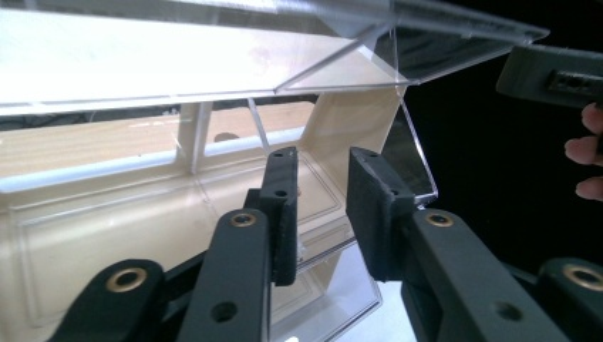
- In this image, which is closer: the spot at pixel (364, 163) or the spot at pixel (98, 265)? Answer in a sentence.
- Comparing the spot at pixel (364, 163) with the spot at pixel (98, 265), the nearer to the camera is the spot at pixel (364, 163).
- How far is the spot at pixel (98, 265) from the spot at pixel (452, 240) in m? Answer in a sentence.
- The spot at pixel (98, 265) and the spot at pixel (452, 240) are 0.203 metres apart.
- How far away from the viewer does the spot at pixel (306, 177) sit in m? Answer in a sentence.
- The camera depth at the spot at pixel (306, 177) is 0.303 metres.
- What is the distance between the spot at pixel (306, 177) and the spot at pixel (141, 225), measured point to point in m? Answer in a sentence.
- The distance of the spot at pixel (306, 177) from the spot at pixel (141, 225) is about 0.150 metres.
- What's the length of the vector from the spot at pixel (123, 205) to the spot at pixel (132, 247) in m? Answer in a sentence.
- The Euclidean distance from the spot at pixel (123, 205) to the spot at pixel (132, 247) measures 0.034 metres.
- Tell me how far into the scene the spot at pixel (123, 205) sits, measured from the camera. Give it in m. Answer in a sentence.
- Relative to the camera, the spot at pixel (123, 205) sits at a depth of 0.218 metres.
